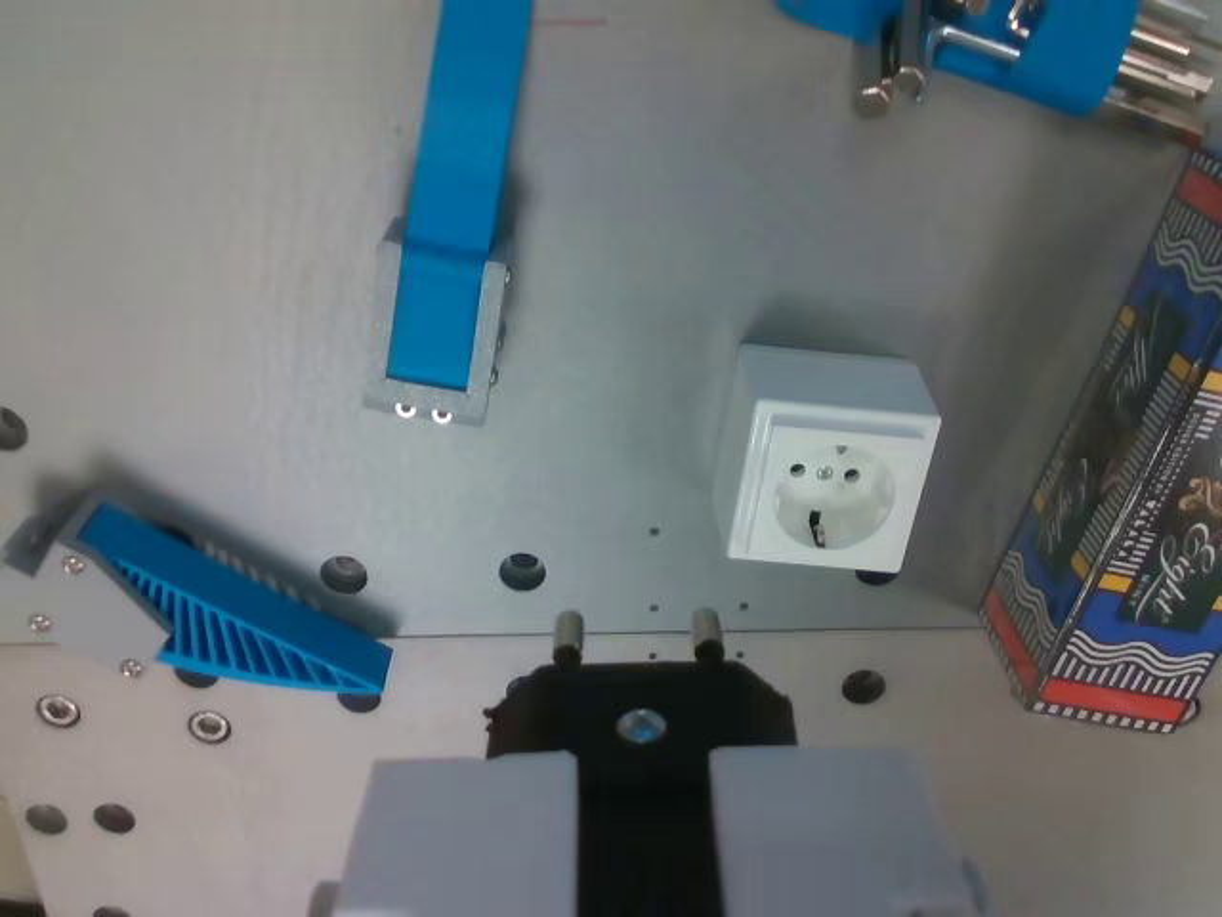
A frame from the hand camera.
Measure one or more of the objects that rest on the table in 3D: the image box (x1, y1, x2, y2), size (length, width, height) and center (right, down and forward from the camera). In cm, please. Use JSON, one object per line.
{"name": "white power socket", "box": [714, 346, 941, 573], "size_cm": [6.4, 6.2, 5.2], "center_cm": [7.1, -0.3, 40.1]}
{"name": "blue ribbed plastic part", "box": [78, 504, 391, 693], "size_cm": [11.9, 3.4, 3.4], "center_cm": [-14.4, 5.9, 44.1]}

